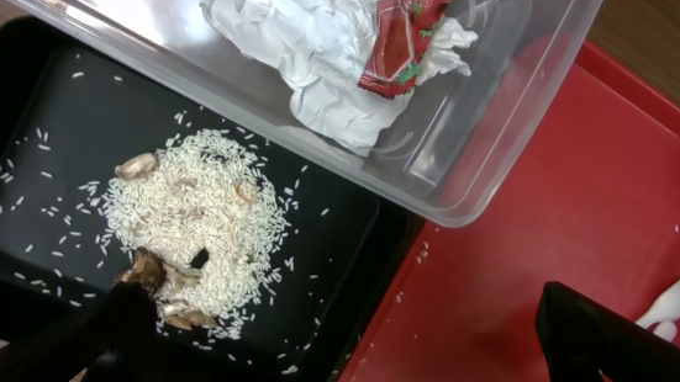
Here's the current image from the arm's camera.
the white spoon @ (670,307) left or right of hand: Right.
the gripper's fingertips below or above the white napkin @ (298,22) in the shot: Below.
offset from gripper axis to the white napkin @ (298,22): 3cm to the left, 4cm up.
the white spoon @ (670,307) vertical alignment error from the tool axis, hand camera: 21cm down.
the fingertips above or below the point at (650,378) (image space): Above.
